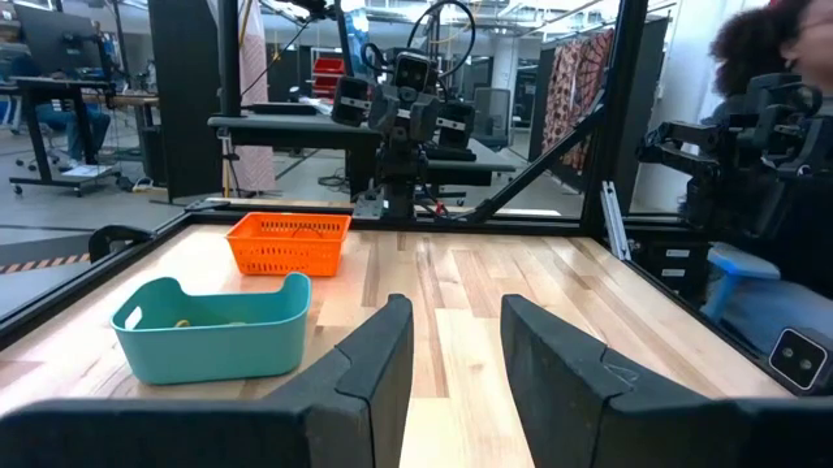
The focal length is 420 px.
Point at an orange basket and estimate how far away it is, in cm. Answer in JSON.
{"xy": [284, 242], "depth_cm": 53.7}
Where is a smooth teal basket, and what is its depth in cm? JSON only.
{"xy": [238, 342], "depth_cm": 33.3}
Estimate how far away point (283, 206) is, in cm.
82.4
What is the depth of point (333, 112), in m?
0.572
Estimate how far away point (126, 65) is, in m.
4.033
